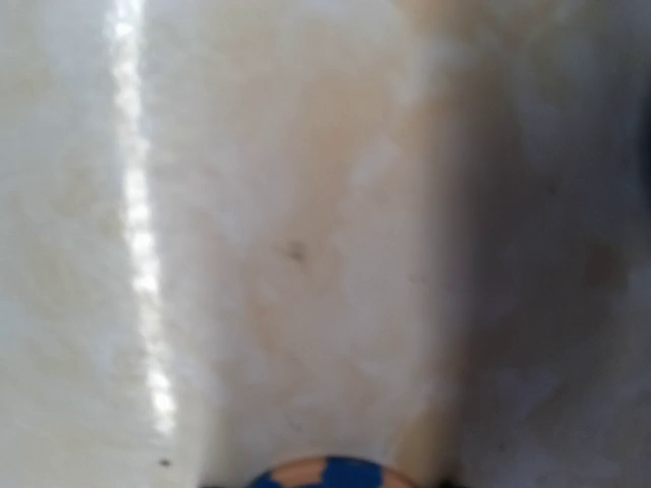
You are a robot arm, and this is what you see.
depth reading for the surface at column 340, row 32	6.8cm
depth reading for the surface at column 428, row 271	7.8cm
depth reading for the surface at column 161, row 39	6.9cm
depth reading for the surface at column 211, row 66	7.0cm
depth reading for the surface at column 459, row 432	8.7cm
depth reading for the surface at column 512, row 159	7.3cm
